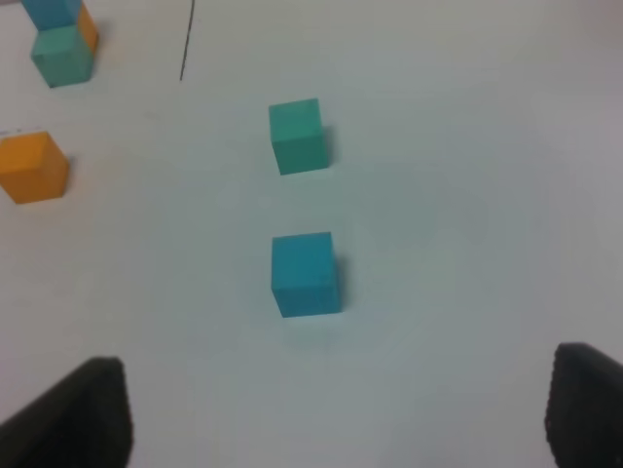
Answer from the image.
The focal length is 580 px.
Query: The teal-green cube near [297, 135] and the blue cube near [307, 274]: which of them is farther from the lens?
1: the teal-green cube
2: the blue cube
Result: 1
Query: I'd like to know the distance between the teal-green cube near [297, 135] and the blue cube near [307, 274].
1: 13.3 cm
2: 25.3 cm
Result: 1
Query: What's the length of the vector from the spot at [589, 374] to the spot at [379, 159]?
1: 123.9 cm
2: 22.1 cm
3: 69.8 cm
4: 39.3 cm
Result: 4
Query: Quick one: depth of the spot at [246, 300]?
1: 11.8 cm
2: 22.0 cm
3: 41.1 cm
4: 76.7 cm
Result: 3
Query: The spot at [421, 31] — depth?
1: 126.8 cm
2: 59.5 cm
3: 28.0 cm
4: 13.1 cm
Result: 2
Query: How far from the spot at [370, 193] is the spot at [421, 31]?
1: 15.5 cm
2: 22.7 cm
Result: 2
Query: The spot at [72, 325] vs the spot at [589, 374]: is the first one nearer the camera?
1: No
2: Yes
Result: 1
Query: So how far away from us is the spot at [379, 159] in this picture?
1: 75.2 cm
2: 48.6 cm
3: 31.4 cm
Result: 2
